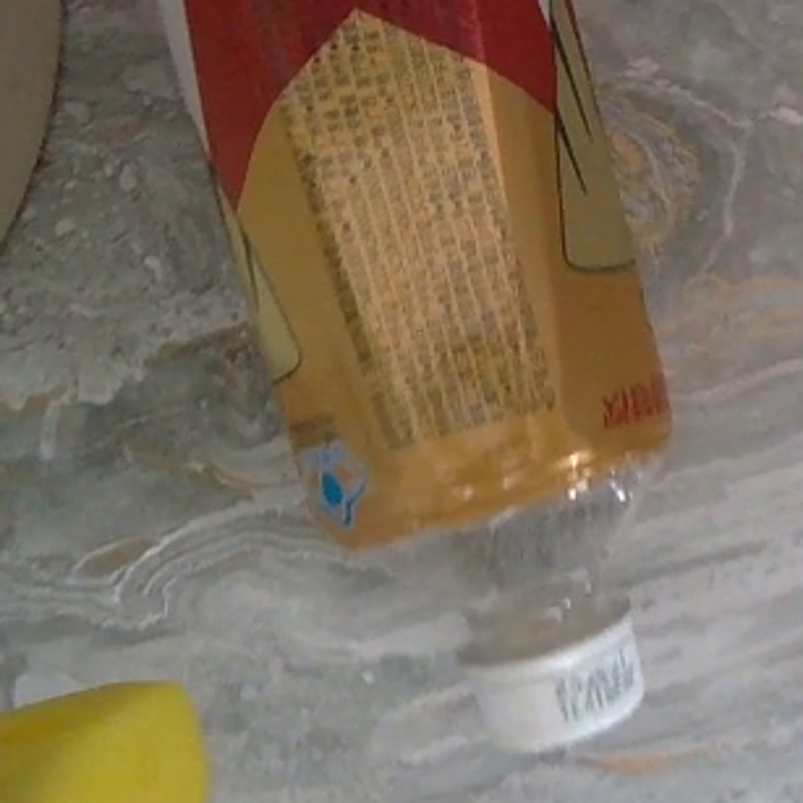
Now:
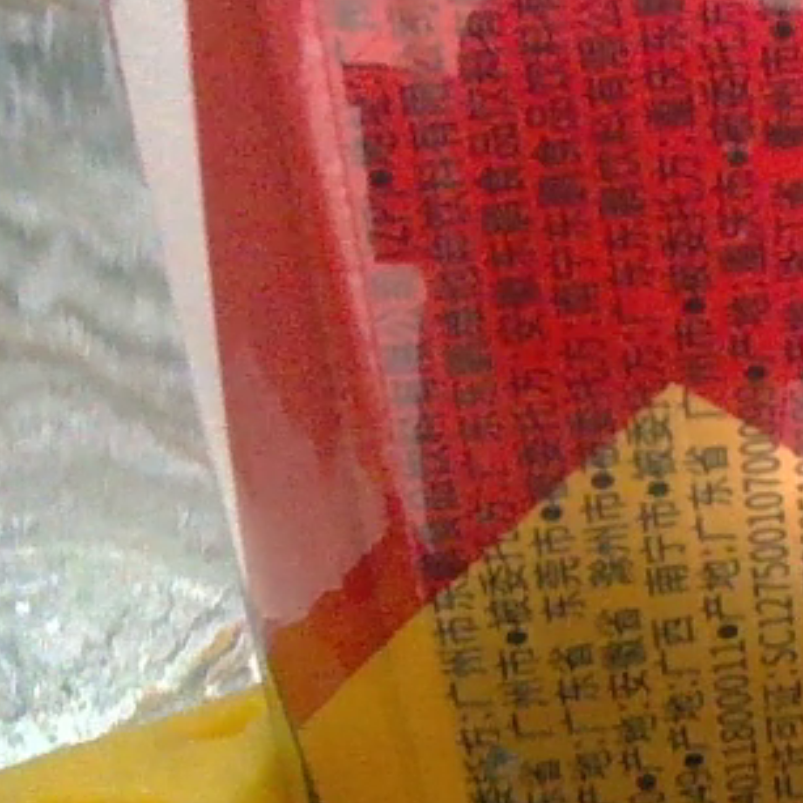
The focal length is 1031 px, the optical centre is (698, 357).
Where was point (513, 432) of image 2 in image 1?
moved
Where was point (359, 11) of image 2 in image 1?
out of view
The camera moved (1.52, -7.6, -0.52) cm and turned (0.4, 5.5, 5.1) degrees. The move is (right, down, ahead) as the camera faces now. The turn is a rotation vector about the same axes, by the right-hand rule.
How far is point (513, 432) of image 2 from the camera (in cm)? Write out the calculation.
Same point in image 1: it moved, so can't triangulate
Depth by eye ≈ 5.8 cm
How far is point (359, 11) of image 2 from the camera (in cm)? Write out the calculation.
Same point in image 1: out of view, so can't triangulate
Depth by eye ≈ 5.3 cm
